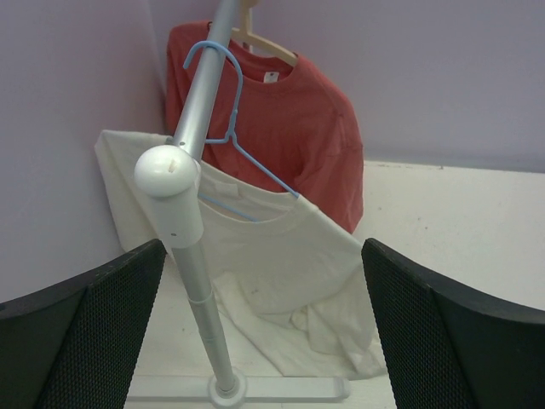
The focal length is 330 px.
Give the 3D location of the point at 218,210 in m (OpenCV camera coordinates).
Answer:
(-0.080, 0.004, 0.448)

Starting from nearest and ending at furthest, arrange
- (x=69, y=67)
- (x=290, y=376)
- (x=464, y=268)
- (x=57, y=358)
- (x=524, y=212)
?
(x=57, y=358) < (x=69, y=67) < (x=290, y=376) < (x=464, y=268) < (x=524, y=212)

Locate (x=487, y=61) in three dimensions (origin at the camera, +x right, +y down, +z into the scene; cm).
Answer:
(44.2, -30.7, 69.2)

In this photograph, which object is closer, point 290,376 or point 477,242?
point 290,376

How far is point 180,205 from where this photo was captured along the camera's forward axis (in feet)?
0.567

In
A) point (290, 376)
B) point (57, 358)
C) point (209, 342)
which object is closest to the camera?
point (57, 358)

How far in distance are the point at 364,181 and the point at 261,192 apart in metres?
0.493

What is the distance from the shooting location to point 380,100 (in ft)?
2.547

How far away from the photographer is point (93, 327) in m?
0.098

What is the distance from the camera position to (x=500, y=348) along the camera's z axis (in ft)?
0.219

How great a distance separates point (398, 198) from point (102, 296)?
773mm

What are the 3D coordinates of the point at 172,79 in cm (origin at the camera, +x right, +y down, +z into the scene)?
(-21.9, -26.5, 68.6)

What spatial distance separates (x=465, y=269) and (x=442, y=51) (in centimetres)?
45.4

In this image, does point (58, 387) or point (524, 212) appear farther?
point (524, 212)

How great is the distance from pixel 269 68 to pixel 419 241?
47.4cm

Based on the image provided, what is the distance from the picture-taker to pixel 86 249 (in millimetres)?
486

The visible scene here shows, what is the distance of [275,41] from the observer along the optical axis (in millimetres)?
682

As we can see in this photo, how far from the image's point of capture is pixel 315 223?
1.262 feet

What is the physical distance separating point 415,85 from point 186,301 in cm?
66.9

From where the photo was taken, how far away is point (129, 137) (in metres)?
0.416

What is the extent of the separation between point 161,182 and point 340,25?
2.077ft

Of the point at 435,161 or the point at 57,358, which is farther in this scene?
the point at 435,161

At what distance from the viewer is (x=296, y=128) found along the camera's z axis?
1.934ft
